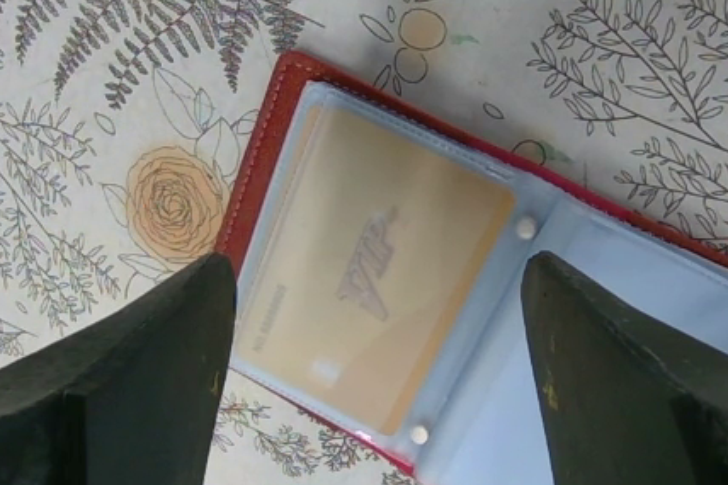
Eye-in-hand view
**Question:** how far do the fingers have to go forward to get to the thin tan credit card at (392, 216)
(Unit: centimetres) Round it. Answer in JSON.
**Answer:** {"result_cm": 4}

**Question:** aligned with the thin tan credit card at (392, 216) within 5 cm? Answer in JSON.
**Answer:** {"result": true}

